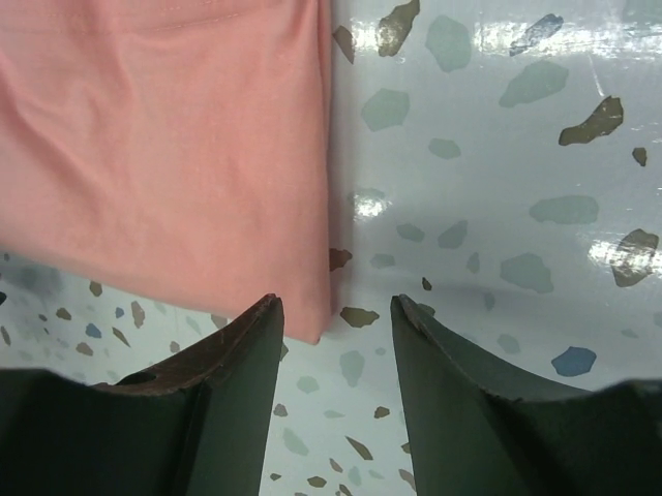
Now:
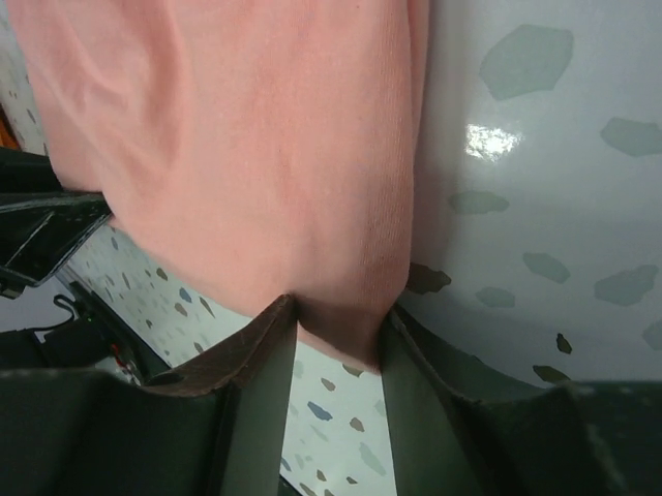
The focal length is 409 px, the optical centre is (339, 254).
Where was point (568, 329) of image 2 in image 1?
[427, 273]
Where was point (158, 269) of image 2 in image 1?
[60, 309]
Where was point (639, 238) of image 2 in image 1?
[455, 204]
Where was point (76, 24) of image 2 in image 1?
[14, 70]
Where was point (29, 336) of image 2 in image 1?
out of view
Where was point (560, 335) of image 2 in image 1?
[423, 278]
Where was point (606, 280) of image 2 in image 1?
[443, 234]
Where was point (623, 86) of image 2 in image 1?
[435, 121]
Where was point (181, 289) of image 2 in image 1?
[89, 326]
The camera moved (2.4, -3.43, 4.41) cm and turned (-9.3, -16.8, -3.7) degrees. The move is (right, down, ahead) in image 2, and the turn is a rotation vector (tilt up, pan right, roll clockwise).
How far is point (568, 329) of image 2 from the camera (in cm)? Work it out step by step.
In image 1: (427, 273)
Lens distortion: small
Without the rotation = (427, 273) rotated by (9.3, 16.8, 3.7) degrees = (567, 215)
Disparity in y = 215 - 329 = -114 px
Pixels from centre = 215 - 254 = -39 px
Depth = (focal length * move down - pixels from centre * move ahead) / disparity = (409 * (-3.43) - (-39) * 4.41) / (-114) = (-1402.87 - (-171.99)) / (-114) = -1230.88 / (-114) = 10.8 cm
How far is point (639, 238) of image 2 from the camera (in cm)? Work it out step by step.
In image 1: (455, 204)
Lens distortion: small
Without the rotation = (455, 204) rotated by (9.3, 16.8, 3.7) degrees = (615, 135)
Disparity in y = 135 - 238 = -103 px
Pixels from centre = 135 - 254 = -119 px
Depth = (focal length * move down - pixels from centre * move ahead) / disparity = (409 * (-3.43) - (-119) * 4.41) / (-103) = (-1402.87 - (-524.79)) / (-103) = -878.08 / (-103) = 8.5 cm
